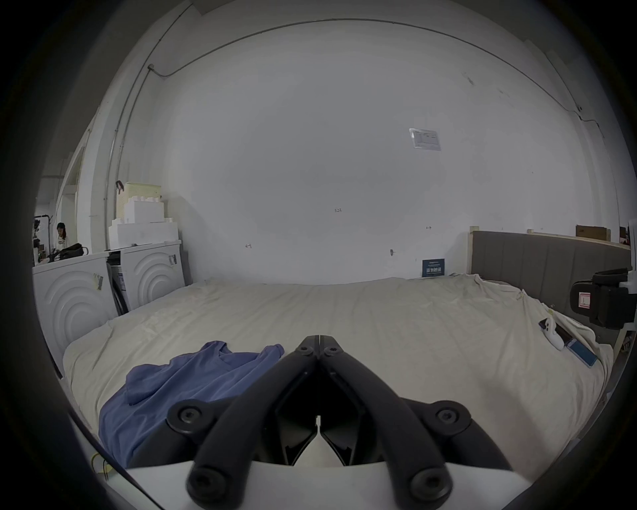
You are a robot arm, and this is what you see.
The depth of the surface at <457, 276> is 0.98m.
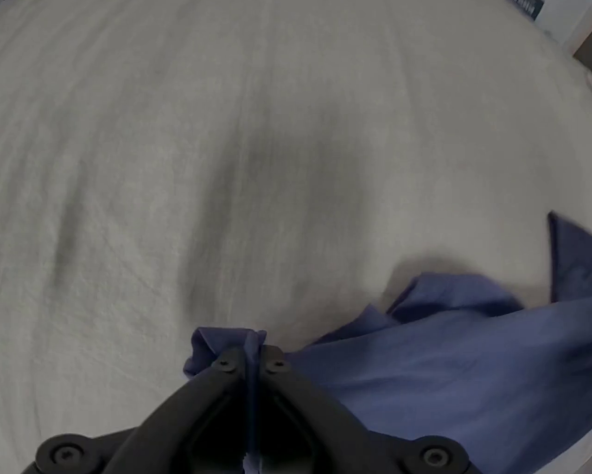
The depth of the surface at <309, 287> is 0.12m.
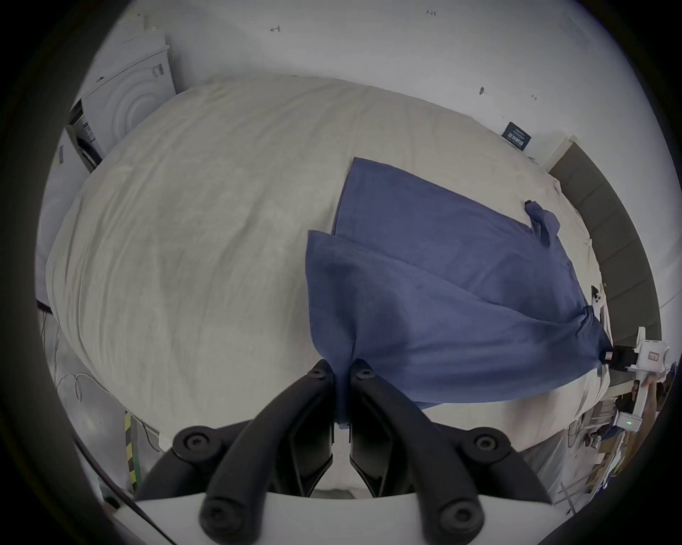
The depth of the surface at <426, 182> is 0.30m.
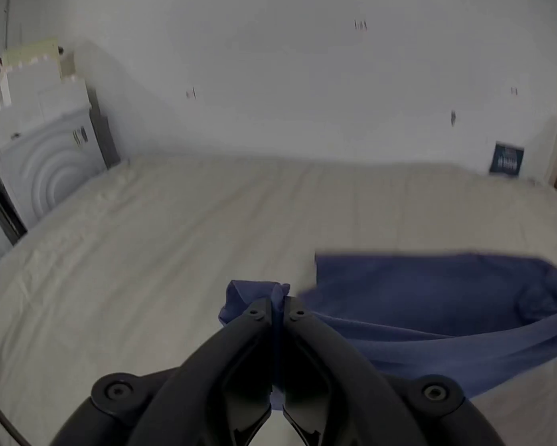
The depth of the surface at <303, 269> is 0.36m.
